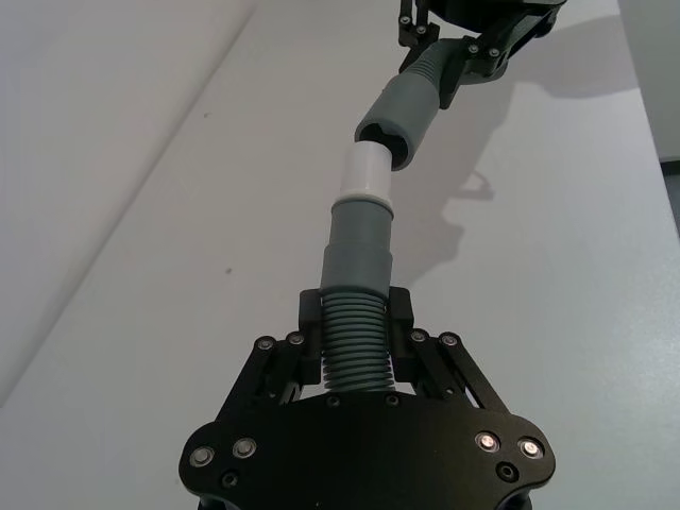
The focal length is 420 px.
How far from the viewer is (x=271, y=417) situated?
0.098 m

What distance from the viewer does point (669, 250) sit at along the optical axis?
11.27 inches

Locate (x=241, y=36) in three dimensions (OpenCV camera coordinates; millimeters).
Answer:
(-162, -366, 691)

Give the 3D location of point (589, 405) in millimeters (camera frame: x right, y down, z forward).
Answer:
(139, 83, 230)

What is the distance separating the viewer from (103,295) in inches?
13.58

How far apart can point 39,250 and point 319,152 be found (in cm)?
27.1

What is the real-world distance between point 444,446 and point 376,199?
101 millimetres

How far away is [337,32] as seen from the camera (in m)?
0.635

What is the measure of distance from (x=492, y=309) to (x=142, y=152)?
1.368 feet

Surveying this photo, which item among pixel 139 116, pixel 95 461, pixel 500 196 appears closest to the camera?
pixel 95 461

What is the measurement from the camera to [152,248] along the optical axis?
1.238 feet

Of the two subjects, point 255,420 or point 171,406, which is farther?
point 171,406

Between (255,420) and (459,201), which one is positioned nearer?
(255,420)

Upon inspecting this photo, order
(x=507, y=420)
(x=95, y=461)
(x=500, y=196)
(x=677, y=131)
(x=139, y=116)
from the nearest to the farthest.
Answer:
(x=507, y=420), (x=95, y=461), (x=500, y=196), (x=139, y=116), (x=677, y=131)

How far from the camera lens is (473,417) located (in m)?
0.097

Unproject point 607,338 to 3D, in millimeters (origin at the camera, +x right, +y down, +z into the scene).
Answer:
(165, 50, 255)

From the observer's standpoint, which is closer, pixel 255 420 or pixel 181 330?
pixel 255 420

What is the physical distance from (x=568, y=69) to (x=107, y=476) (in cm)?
54.1

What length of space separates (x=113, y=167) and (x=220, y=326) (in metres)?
0.252

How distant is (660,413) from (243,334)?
25.4 cm

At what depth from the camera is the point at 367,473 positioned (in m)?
0.084

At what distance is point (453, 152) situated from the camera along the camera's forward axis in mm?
391

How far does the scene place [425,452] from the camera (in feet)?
0.290
